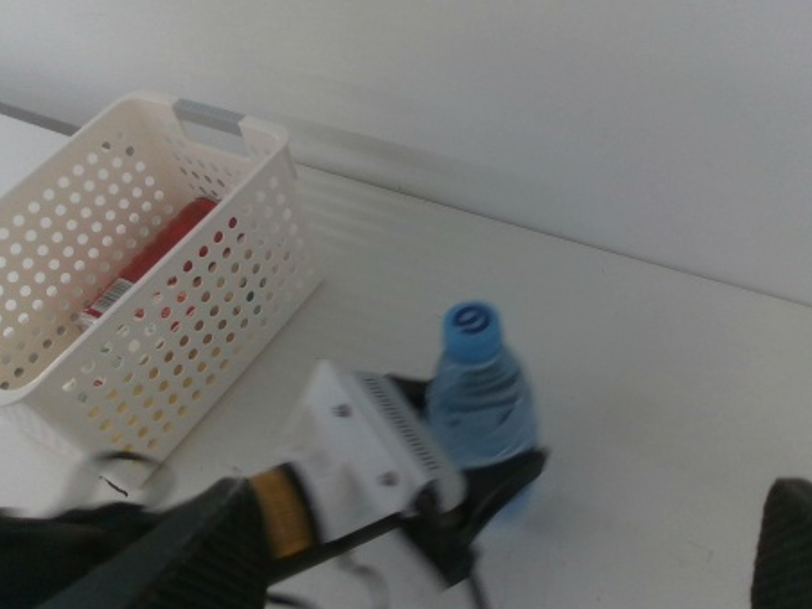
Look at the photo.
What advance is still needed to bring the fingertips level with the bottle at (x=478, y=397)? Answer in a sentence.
The remaining forward travel before the fingers are even with the bottle at (x=478, y=397) is 30.5 centimetres.
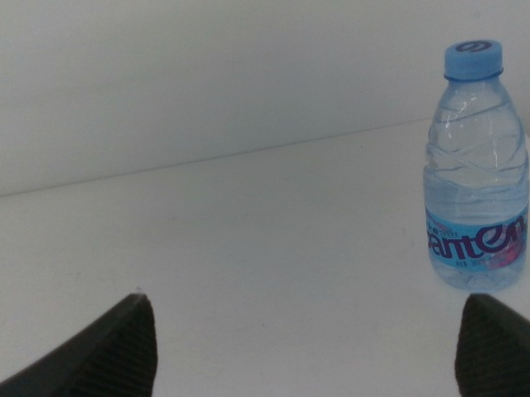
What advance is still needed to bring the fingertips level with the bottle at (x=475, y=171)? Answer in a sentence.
The remaining forward travel before the fingers are even with the bottle at (x=475, y=171) is 18.7 centimetres.
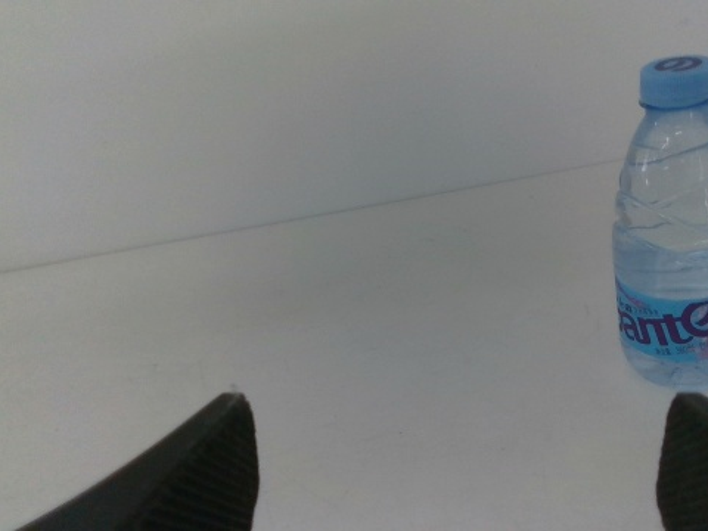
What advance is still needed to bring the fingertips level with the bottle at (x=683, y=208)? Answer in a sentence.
The remaining forward travel before the fingers are even with the bottle at (x=683, y=208) is 18.8 centimetres.
